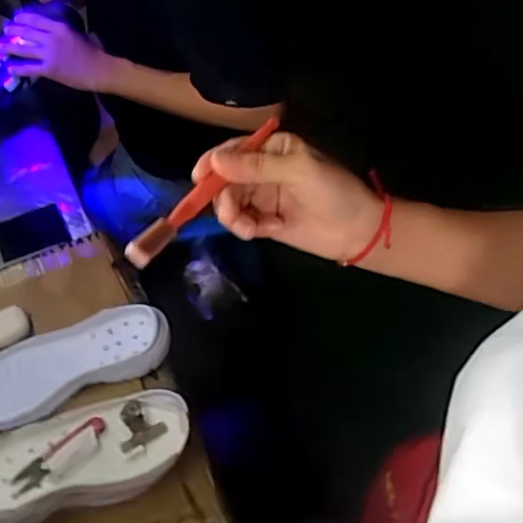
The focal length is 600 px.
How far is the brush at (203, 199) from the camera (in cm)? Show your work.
Edges: (129, 262), (279, 122)
Physical size parallel to the image plane ≈ 12.1 cm
Size in pixels = √((279 − 129)² + (262 − 122)²) = 205 px
Distance from the camera = focal length × physical size / size in pixels = 600 × 12.1 / 205 = 35.4 cm
